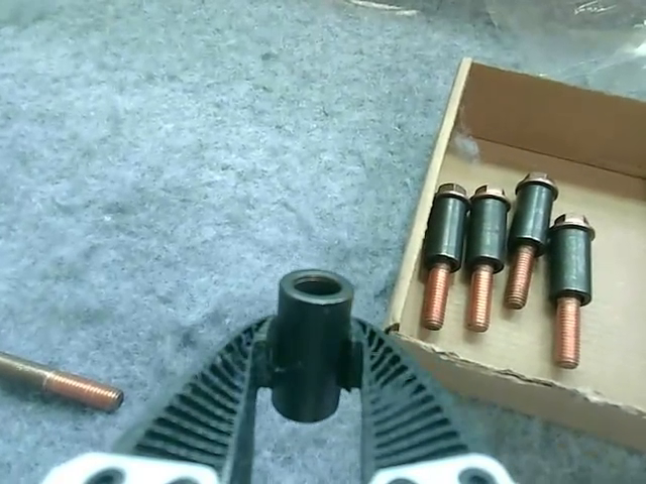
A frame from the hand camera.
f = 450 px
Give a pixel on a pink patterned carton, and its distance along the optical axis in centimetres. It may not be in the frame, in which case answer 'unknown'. unknown
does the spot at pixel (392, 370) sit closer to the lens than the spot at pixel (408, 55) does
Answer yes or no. yes
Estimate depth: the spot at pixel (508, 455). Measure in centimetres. 18.1 centimetres
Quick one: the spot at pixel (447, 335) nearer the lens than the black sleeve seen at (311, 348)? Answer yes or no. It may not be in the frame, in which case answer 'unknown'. no
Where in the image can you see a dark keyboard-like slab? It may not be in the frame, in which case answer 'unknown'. unknown
